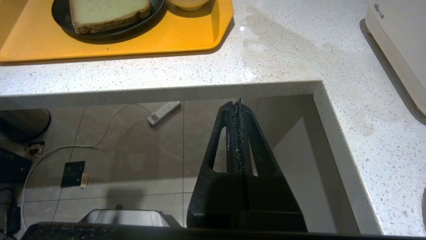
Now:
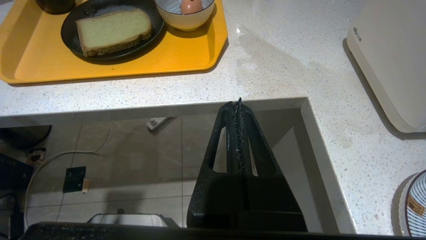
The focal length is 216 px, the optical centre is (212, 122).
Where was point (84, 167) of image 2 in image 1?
[82, 162]
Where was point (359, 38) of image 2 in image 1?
[381, 15]
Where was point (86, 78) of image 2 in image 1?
[77, 58]
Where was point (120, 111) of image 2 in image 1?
[114, 93]
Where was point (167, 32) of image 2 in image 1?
[168, 11]
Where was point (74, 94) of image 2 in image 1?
[64, 75]
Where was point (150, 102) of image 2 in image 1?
[147, 84]
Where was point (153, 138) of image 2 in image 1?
[154, 133]
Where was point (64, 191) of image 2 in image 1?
[62, 186]
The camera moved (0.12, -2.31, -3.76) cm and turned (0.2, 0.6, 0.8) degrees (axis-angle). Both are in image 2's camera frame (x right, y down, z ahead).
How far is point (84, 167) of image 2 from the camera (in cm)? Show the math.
In image 1: (82, 162)
Lens distortion: small
With the camera's turn undone = (82, 162) rotated by (-0.2, -0.6, -0.8) degrees = (79, 165)
Disparity in x = 79 - 84 = -5 px, too small to triangulate
Depth by eye ≈ 122.1 cm
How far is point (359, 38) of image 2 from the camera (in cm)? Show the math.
In image 1: (381, 15)
Lens distortion: small
With the camera's turn undone = (381, 15) rotated by (-0.2, -0.6, -0.8) degrees = (376, 14)
Disparity in y = 14 - 38 = -24 px
Pixels from centre = 14 - 122 = -108 px
Depth = (focal length × move down - pixels from centre × move ahead) / disparity = (216 × (-2.31) - (-108) × (-3.76)) / (-24) = (-498.96 - 406.08) / (-24) = -905.04 / (-24) = 37.7 cm
